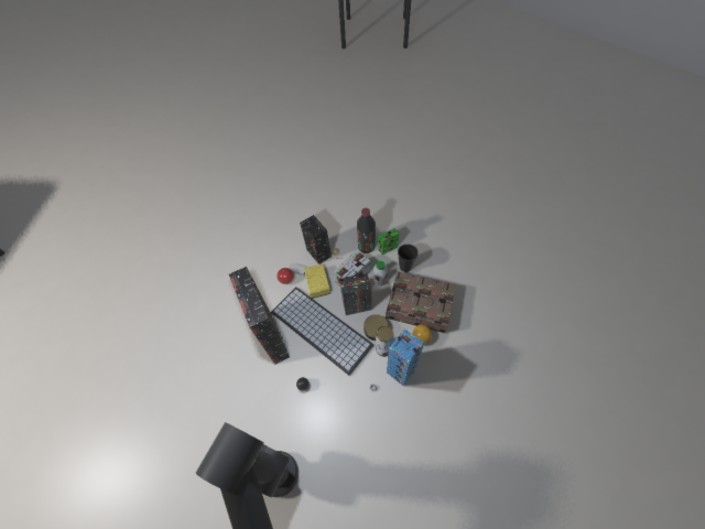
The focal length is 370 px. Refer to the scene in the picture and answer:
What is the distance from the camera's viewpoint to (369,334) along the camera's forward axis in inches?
47.82

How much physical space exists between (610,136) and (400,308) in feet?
4.572

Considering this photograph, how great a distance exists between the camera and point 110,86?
2.175m

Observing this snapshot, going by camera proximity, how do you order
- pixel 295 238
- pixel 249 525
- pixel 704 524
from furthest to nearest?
pixel 295 238 → pixel 704 524 → pixel 249 525

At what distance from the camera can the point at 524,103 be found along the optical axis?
6.268 feet

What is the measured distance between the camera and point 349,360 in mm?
1190

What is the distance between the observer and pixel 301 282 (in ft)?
4.514

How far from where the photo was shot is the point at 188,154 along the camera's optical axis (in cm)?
180.5

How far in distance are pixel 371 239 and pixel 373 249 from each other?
0.254ft

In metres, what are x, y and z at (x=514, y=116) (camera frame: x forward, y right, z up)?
(1.855, 0.816, 0.744)

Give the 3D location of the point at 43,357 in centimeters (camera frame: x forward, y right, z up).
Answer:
(125.9, -105.3, -31.7)

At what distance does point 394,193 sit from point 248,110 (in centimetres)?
98.1

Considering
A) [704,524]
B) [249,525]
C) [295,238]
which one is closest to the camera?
[249,525]

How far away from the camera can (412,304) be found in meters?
1.238

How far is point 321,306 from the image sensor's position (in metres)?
1.301

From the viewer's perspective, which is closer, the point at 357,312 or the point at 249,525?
the point at 249,525

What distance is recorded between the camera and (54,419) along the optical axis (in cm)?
114.5

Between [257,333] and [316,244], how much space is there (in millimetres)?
427

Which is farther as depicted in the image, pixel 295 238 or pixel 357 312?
pixel 295 238

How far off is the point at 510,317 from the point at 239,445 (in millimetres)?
968

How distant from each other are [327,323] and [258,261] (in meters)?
0.394

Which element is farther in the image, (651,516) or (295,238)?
(295,238)

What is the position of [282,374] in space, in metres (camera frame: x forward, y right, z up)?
(1.190, -0.225, -0.353)
